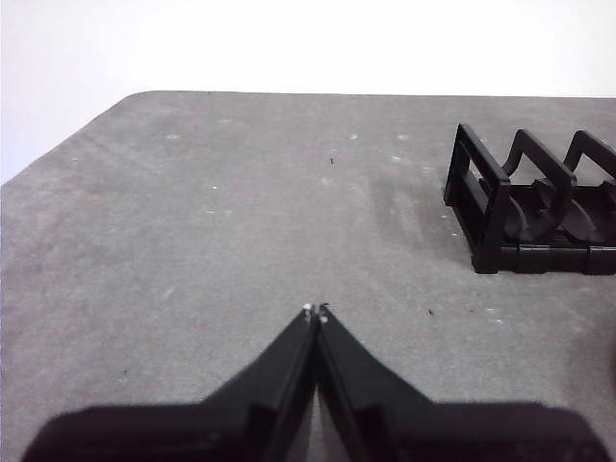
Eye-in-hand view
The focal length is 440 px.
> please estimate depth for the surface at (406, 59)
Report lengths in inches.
Roughly 27.7 in.
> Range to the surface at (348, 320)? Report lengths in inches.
The depth is 11.6 in.
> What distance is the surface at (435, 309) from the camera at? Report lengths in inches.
The surface at (435, 309) sits about 11.9 in away.
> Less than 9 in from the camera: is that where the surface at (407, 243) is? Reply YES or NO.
NO.
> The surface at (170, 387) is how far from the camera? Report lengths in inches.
9.8 in or so.
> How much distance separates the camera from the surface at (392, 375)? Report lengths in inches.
Around 3.5 in.
